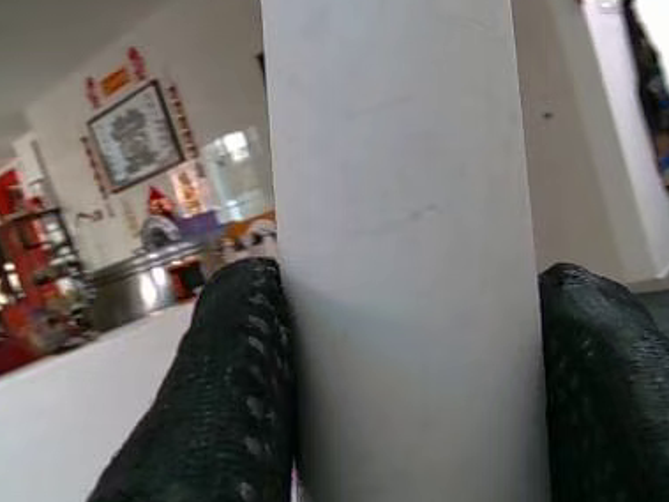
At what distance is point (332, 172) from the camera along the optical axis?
8.0 centimetres

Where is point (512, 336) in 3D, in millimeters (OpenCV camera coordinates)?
(20, 10, 79)

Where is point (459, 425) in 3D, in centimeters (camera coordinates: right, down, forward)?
(1.4, 1.9, 7.7)

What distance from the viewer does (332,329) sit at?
0.264 ft

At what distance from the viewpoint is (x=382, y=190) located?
0.253ft

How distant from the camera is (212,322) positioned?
0.261 ft

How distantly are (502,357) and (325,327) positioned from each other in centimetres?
2.0

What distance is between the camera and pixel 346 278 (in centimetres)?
7.9

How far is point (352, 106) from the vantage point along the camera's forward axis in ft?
0.256

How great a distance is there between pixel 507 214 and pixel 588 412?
2.3 centimetres

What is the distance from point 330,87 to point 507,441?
0.044 m

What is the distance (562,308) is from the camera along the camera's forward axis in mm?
81

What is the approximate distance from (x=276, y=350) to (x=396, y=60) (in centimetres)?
3.4

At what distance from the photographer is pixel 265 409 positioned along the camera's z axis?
0.071 m

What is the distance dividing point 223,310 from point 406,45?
0.036 meters

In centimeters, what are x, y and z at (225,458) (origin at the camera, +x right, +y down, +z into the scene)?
(-0.9, 1.8, 6.1)

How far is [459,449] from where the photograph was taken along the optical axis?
77mm
